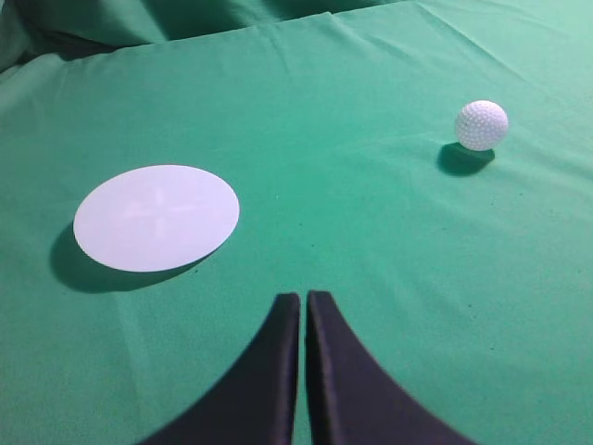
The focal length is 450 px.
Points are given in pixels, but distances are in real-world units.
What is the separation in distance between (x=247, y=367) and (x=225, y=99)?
442 millimetres

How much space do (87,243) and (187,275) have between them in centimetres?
7.7

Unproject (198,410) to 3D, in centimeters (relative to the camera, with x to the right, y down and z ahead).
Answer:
(-1.4, 3.0, 6.8)

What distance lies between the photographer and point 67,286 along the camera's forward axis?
0.306 metres

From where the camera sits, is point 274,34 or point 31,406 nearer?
point 31,406

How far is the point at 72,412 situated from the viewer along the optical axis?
0.782 feet

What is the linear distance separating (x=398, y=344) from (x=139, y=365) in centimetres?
14.4

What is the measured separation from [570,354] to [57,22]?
2.208ft

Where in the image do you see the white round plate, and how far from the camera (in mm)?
(156, 218), 340 mm

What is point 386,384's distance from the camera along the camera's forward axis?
0.253 feet

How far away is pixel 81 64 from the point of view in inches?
23.87

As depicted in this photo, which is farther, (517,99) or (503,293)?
(517,99)

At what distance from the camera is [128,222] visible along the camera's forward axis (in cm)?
33.6

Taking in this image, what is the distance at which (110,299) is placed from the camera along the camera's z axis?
0.964 ft

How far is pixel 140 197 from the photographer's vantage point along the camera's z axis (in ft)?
1.172

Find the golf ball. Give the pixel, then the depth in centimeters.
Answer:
(481,125), 35.2 centimeters

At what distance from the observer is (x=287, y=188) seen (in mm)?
364

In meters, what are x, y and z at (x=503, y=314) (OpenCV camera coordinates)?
(0.116, 0.060, 0.257)

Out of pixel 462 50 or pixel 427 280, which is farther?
pixel 462 50
